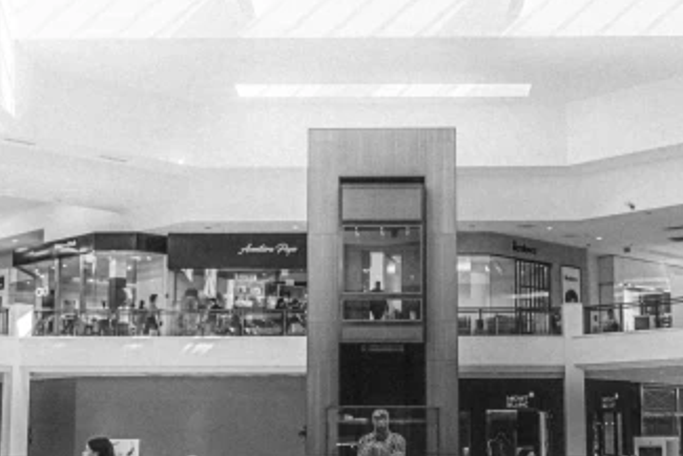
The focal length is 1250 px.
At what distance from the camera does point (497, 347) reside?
34.1 metres

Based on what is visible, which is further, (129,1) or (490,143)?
(490,143)

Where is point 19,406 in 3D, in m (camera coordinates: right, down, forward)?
(-8.60, 4.79, 33.67)

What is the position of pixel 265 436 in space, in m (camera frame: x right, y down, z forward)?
(-2.18, 6.02, 36.07)

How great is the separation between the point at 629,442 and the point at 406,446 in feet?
41.9

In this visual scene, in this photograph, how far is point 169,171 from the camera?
35382 millimetres

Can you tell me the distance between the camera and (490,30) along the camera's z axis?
29114 millimetres

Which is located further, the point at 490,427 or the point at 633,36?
the point at 490,427

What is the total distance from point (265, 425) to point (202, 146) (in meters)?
8.26

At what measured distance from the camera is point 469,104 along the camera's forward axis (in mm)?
34680

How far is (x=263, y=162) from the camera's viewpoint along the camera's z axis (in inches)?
1381

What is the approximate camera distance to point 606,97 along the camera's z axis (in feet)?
110

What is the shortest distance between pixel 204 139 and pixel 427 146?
7.92 metres

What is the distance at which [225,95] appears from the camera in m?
34.6

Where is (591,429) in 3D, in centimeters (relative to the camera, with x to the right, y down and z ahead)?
(742, 598, 3659)

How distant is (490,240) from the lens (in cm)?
3845

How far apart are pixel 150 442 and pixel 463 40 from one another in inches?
599

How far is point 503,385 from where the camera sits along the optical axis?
3677cm

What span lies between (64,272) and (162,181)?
662 centimetres

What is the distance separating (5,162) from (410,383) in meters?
12.7
